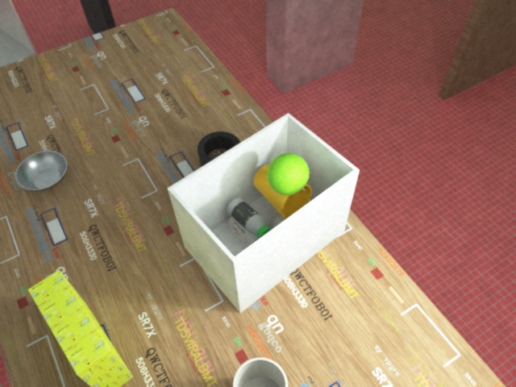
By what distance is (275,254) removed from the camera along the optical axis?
0.880 metres

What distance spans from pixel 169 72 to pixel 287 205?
2.068ft

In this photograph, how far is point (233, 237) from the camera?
3.475 feet

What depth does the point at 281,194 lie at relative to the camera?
955 mm

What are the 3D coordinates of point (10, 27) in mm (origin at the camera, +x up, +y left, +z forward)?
(664, 990, 1889)

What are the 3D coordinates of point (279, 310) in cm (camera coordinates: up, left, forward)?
(-23.9, -4.3, 95.9)

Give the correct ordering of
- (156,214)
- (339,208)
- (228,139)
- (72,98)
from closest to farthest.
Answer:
(339,208), (156,214), (228,139), (72,98)

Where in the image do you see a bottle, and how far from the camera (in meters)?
[247, 218], 0.981 meters

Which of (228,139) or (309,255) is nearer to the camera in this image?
(309,255)

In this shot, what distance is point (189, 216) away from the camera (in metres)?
0.851

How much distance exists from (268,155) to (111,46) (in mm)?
765

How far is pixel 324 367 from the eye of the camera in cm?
89.1

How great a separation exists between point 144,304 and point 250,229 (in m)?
0.267

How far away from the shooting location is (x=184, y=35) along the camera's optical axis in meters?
1.504

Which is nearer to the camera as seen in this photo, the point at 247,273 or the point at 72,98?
the point at 247,273

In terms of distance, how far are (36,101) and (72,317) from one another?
783 millimetres

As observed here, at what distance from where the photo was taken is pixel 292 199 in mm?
1027

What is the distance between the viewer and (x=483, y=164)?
2218mm

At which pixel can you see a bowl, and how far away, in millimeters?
[41, 171], 1182 millimeters
